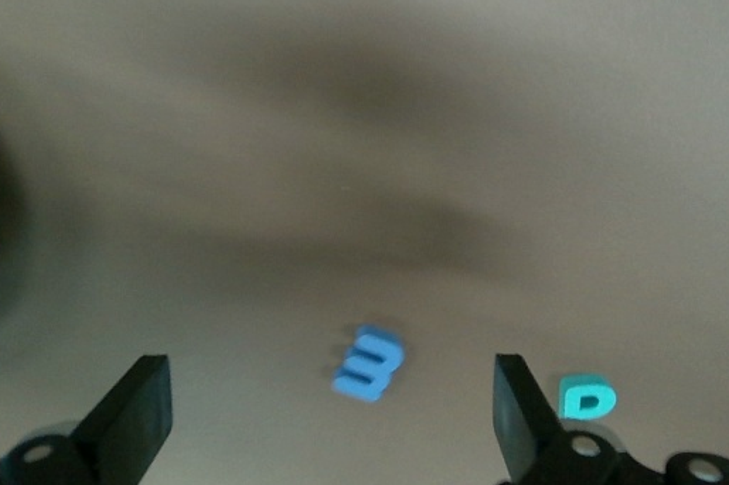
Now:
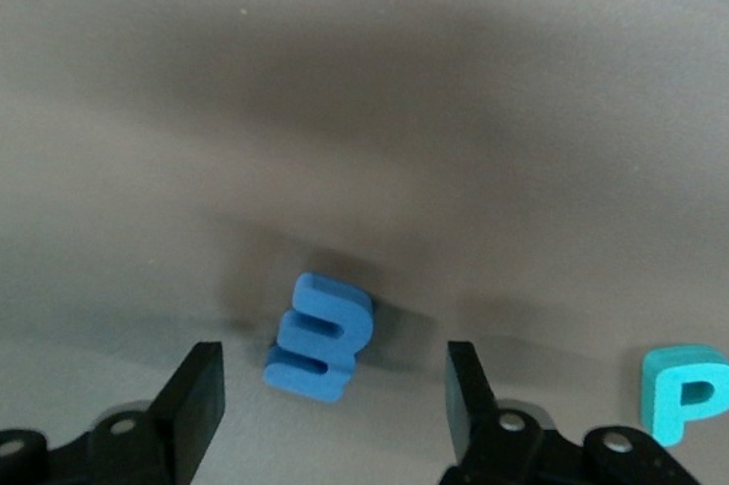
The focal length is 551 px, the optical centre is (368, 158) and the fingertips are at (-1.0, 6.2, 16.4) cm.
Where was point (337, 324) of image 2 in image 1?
[382, 355]
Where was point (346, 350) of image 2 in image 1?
[385, 370]
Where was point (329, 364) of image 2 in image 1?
[373, 379]
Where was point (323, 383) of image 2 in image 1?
[369, 390]
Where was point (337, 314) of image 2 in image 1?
[383, 350]
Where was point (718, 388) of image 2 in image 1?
[601, 400]
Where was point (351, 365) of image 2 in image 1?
[387, 379]
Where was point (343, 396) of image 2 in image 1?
[380, 398]
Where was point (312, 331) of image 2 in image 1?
[366, 360]
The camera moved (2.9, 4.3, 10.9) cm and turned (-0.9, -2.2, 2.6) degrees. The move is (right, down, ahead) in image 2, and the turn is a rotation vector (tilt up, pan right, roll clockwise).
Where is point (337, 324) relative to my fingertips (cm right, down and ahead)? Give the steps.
In image 1: (382, 355)
Lens distortion: small
Corrected for the turn = (382, 355) rotated by (0.9, 2.2, -2.6) degrees = (412, 344)
Disparity in x = 412 − 337 = 75 px
Pixels from centre = 412 − 368 = 44 px
Depth = (focal length × move right − pixels from centre × move ahead) ÷ disparity = (551 × 2.9 − 44 × 10.9) ÷ 75 = (1597.9 − 479.6) ÷ 75 = 1118.3 ÷ 75 = 14.9 cm
Right of the camera = (x − centre x) × depth ÷ focal length = (337 − 368) × 14.9 ÷ 551 = -0.8 cm
Down from the camera = (y − centre y) × depth ÷ focal length = (324 − 158) × 14.9 ÷ 551 = 4.5 cm
From the fingertips = (right, down, depth) − fingertips = (-0.8, 4.5, 14.9) − (-1.0, 6.2, 16.4) = (0.2, -1.7, -1.5) cm
Is that point where the fingertips would close? no
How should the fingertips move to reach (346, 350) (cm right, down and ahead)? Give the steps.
In image 1: (385, 370)
Lens distortion: small
Corrected for the turn = (385, 370) rotated by (0.9, 2.2, -2.6) degrees = (415, 359)
Disparity in x = 415 − 346 = 69 px
Pixels from centre = 415 − 368 = 47 px
Depth = (focal length × move right − pixels from centre × move ahead) ÷ disparity = (551 × 2.9 − 47 × 10.9) ÷ 69 = (1597.9 − 512.3) ÷ 69 = 1085.6 ÷ 69 = 15.7 cm
Right of the camera = (x − centre x) × depth ÷ focal length = (346 − 368) × 15.7 ÷ 551 = -0.6 cm
Down from the camera = (y − centre y) × depth ÷ focal length = (350 − 158) × 15.7 ÷ 551 = 5.5 cm
From the fingertips = (right, down, depth) − fingertips = (-0.6, 5.5, 15.7) − (-1.0, 6.2, 16.4) = (0.4, -0.7, -0.7) cm
Is that point where the fingertips would close? yes
